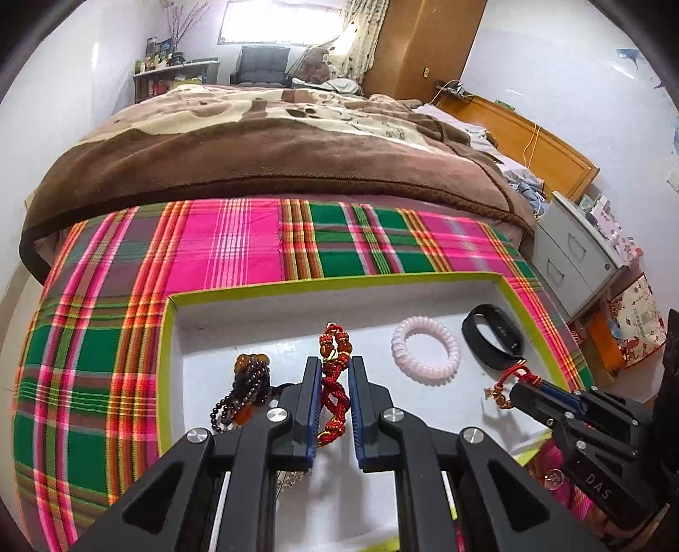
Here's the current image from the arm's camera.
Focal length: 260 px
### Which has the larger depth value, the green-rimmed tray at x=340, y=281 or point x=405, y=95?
Point x=405, y=95

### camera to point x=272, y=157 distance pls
About 49.5 cm

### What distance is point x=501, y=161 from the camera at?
About 101.1 cm

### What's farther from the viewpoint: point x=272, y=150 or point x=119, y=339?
Point x=272, y=150

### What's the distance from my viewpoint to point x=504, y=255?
About 31.3 cm

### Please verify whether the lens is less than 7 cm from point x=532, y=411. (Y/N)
N

